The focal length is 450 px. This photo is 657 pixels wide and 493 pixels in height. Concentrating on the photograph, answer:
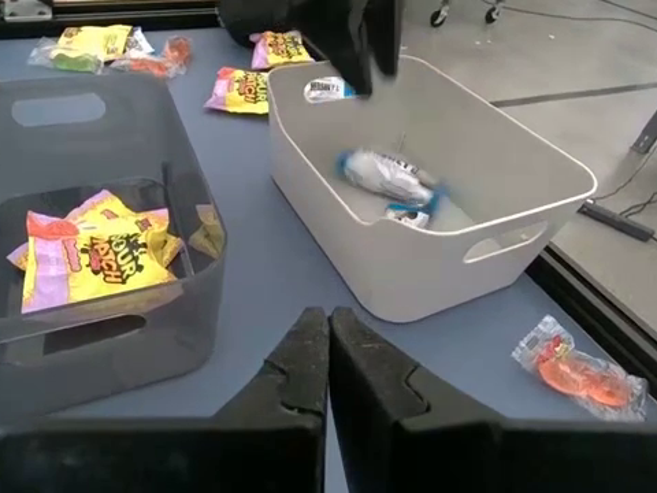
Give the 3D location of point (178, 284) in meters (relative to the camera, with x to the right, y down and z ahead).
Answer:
(-0.056, 0.014, 0.161)

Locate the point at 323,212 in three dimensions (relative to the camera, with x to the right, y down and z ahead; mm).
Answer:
(-4, -21, 279)

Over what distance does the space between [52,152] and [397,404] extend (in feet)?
1.027

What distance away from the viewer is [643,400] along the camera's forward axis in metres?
0.249

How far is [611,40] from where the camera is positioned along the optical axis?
3469 millimetres

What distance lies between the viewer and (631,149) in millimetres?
2247

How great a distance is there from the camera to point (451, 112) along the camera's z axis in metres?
0.347

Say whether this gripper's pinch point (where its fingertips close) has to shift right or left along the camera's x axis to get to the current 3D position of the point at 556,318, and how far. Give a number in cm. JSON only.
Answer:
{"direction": "right", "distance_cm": 14.1}

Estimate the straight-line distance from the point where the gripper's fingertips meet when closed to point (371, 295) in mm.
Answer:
153

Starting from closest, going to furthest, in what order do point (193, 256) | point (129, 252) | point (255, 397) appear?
point (255, 397), point (129, 252), point (193, 256)

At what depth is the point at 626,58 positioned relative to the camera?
10.490 ft

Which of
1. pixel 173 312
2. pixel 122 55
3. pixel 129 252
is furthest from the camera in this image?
pixel 122 55

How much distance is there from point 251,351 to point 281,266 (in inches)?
2.64

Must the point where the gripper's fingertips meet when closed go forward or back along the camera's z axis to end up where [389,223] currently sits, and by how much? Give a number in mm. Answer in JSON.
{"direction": "forward", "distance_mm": 108}

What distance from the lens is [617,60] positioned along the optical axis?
124.28 inches

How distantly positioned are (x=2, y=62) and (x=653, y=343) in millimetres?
605

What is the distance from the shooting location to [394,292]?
0.816ft

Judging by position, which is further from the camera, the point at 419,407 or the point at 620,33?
the point at 620,33

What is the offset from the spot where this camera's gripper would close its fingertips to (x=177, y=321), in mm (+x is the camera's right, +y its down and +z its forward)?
(-64, 11, 71)

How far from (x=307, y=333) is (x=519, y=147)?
26.5cm

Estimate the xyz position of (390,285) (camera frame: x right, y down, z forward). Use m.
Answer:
(0.033, 0.021, 0.247)

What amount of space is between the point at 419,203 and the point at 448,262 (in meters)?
0.113

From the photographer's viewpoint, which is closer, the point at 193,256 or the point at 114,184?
the point at 193,256

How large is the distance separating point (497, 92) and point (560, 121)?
14.46 inches

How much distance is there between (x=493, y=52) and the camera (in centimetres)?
300.7

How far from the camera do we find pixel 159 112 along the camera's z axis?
0.964ft

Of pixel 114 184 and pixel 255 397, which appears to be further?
pixel 114 184
